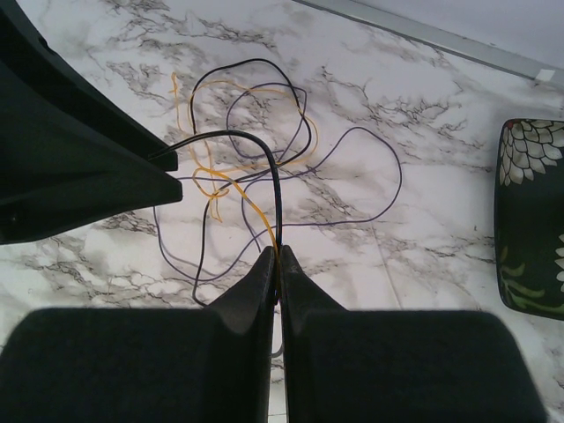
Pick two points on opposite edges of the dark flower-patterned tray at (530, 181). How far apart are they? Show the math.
Physical size ≈ 19.1 cm
Edges: (529, 119), (529, 313)
Size in the image = 313 - 119 = 194 px
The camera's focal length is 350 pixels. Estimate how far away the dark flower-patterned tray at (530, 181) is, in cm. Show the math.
Distance from the camera = focal length * physical size / size in the image = 350 * 19.1 / 194 = 34.5 cm
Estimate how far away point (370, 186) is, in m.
0.367
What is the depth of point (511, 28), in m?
0.386
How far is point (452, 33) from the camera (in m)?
0.410
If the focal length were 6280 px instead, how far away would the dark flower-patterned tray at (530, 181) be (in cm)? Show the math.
Distance from the camera = focal length * physical size / size in the image = 6280 * 19.1 / 194 = 618.3 cm
